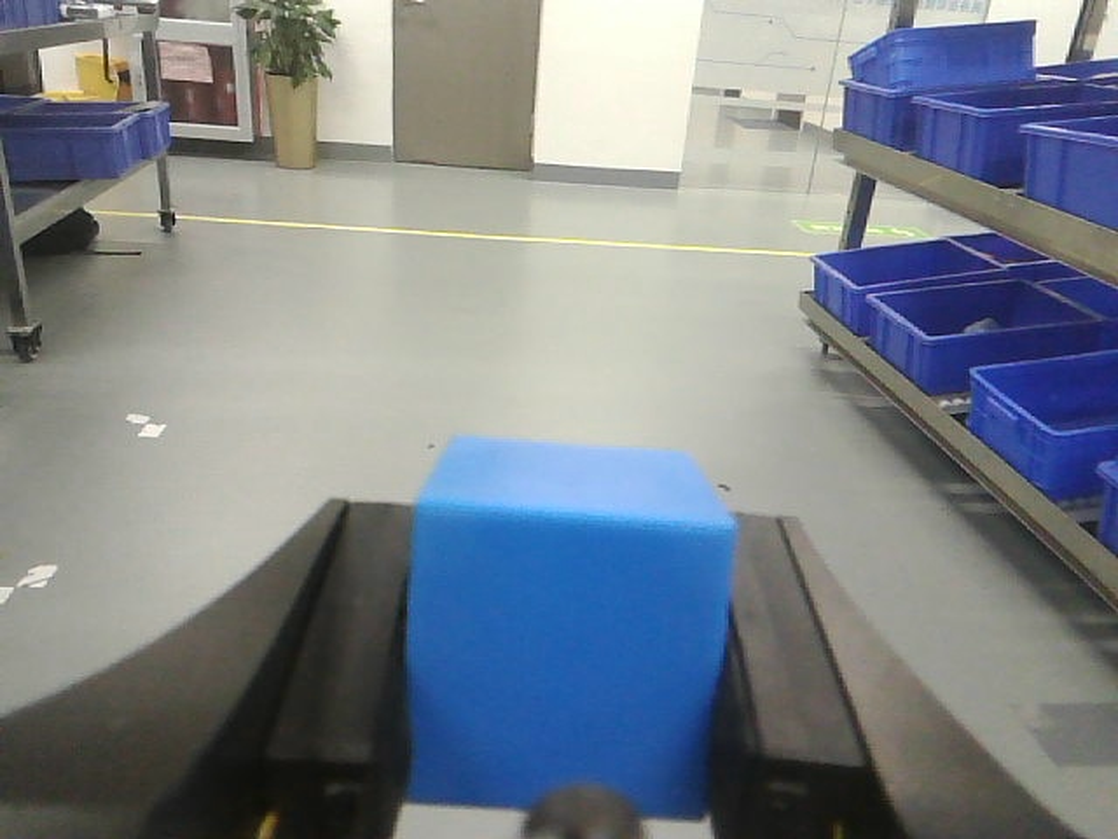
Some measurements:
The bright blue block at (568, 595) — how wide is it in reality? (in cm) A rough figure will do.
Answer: It's about 3 cm across.
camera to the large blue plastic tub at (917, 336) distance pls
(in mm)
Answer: Roughly 2092 mm.
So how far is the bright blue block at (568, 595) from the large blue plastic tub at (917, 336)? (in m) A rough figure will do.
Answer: It comes to 2.20 m.
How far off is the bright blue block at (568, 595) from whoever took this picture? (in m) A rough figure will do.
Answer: Somewhere near 0.09 m.
